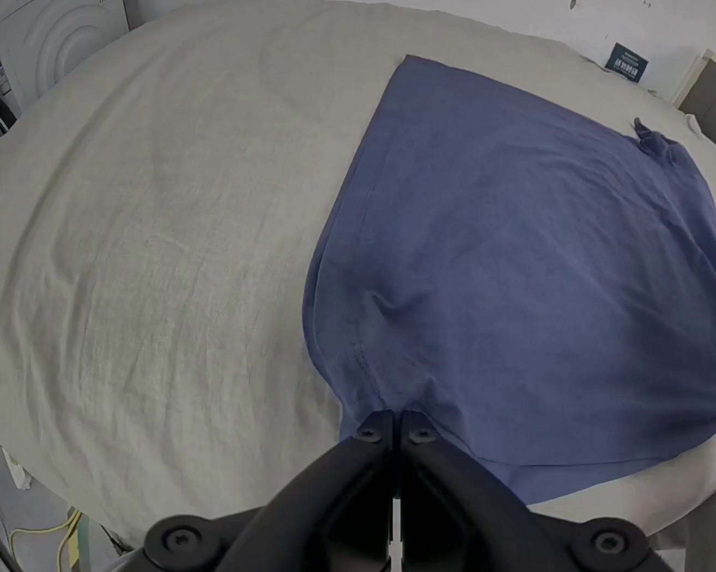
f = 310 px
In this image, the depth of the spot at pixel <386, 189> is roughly 9.5 inches.
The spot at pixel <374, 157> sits 10.3 inches from the camera.
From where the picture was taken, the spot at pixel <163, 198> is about 9.1 inches away.
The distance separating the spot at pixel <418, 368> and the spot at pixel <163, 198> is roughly 9.7 inches.
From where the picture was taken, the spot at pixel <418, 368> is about 7.0 inches away.
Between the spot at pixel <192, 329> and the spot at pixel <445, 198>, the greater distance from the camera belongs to the spot at pixel <445, 198>.
